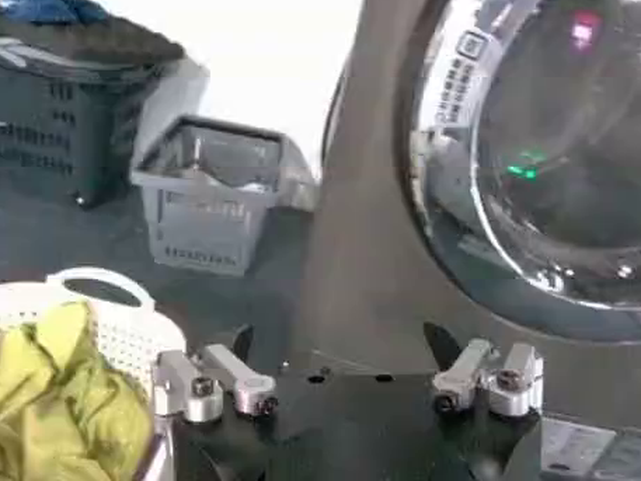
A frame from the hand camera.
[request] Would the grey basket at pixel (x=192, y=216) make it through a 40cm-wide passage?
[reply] yes
